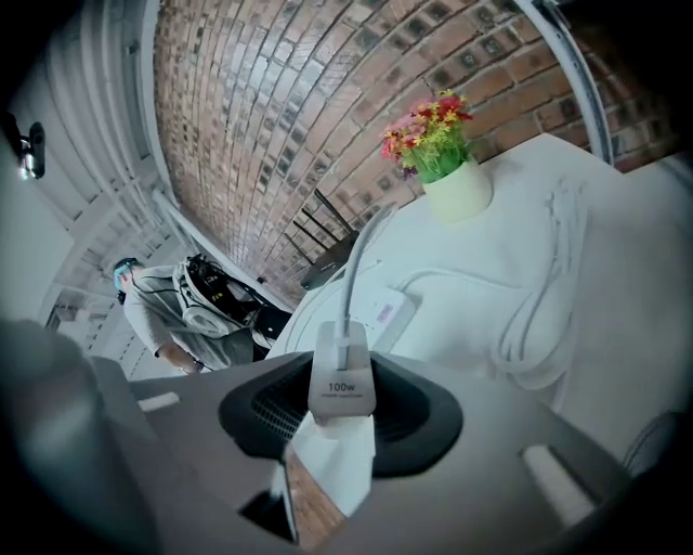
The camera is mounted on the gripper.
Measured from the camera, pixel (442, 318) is 16 cm away.
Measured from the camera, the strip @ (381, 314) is 19 cm away.
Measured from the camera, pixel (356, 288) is 35 cm away.
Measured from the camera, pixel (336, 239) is 60 cm away.
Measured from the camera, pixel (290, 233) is 83 cm away.
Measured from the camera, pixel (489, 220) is 18 cm away.
